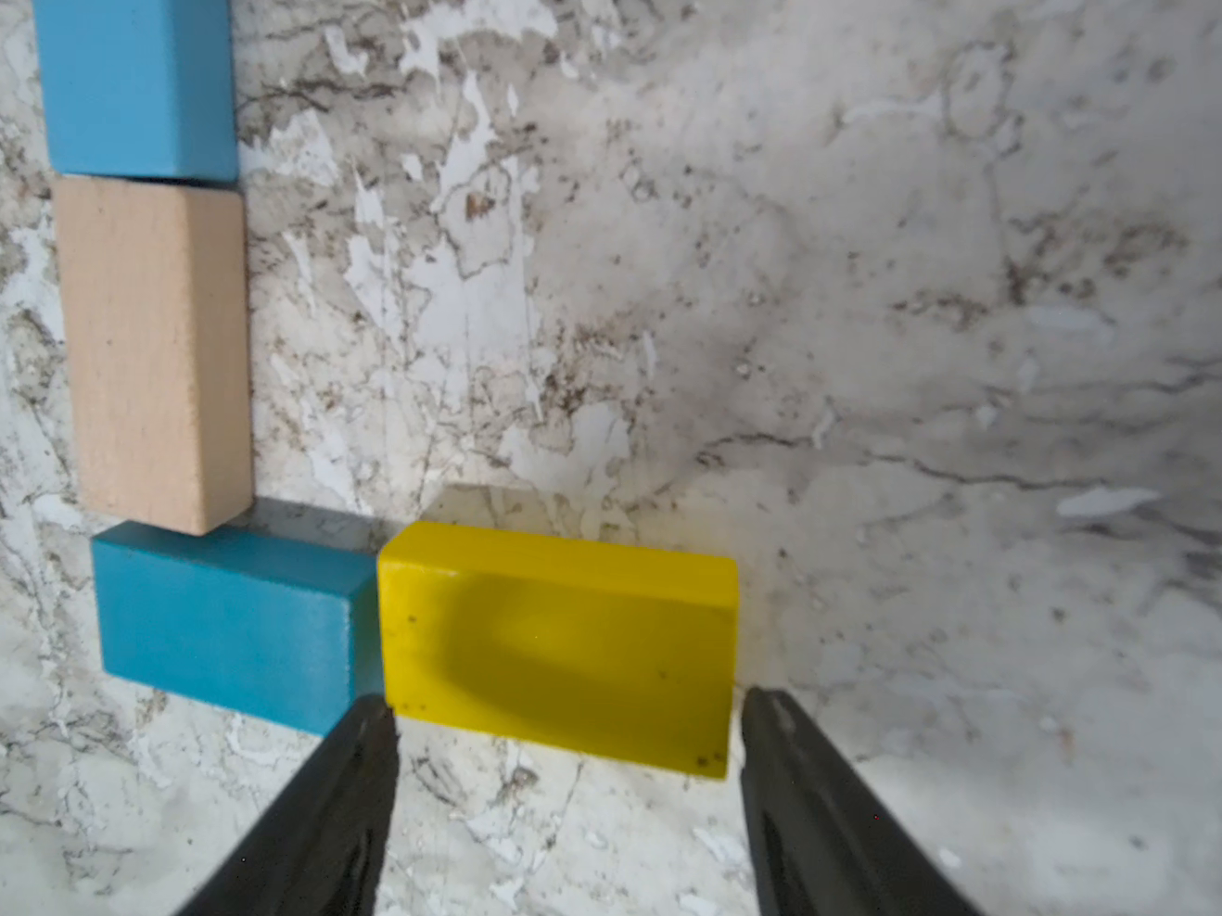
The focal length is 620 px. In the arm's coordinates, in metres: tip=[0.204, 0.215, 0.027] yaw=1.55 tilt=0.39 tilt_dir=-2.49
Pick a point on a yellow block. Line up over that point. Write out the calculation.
Yellow block: pixel (556, 646)
Going straight down, the gripper lands at: (559, 732)
Error right in the picture ≈ 0.000 m
Error up in the picture ≈ 0.014 m
Picture right, in the arm's axes = (cos(yaw), sin(yaw)) = (cos(1.55), sin(1.55)) = (0.021, 1.000)
Picture up, in the arm's axes = (-sin(yaw), cos(yaw)) = (-1.000, 0.021)
Move = error right × picture right + error up × picture up = 0.000 × (0.021, 1.000) + 0.014 × (-1.000, 0.021) = (-0.014, 0.000) m
Target = tip + move = (0.204, 0.215) + (-0.014, 0.000) = (0.190, 0.215) m
Length of the move = √((-0.014)² + 0.000²) = 0.014 m
Lined up already (within 0.02 m)? 0.014 < 0.02, so yes
